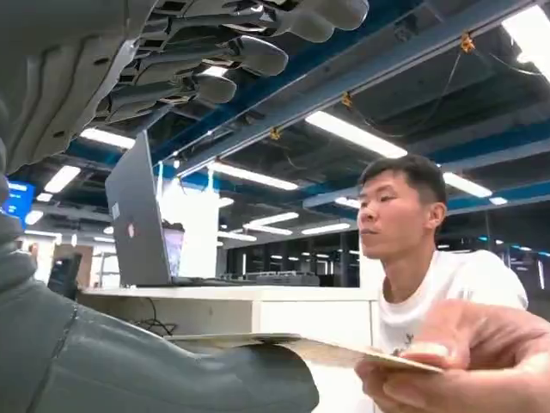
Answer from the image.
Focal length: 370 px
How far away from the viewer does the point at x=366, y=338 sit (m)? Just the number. 0.471
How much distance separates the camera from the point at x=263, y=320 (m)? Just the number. 0.386
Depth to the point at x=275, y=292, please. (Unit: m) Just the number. 0.401
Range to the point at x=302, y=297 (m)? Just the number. 0.422
